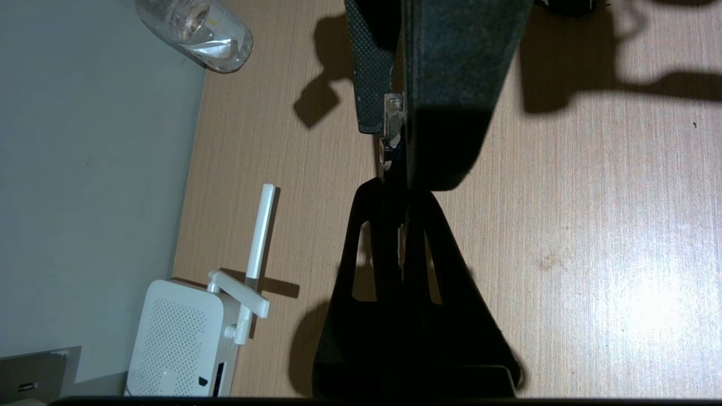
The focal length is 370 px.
### How far off is the white router seen at 175,339 from whoever took this picture in inches? Digits only.
14.7

### Tell me the distance from the camera to the spot at pixel 667,273. Measure in inches. Digits only.
10.2

### So how far is the white router seen at 175,339 from the spot at pixel 241,272 in inches? Digits only.
3.6

### Which object has the greater depth, the spot at pixel 311,29 or the spot at pixel 677,268?
spot at pixel 311,29

### how far the spot at pixel 113,74 from the spot at pixel 677,268
Measure in inches. Digits only.
20.6

### The spot at pixel 196,126 or the spot at pixel 241,272: which one is farther away from the camera?
spot at pixel 196,126

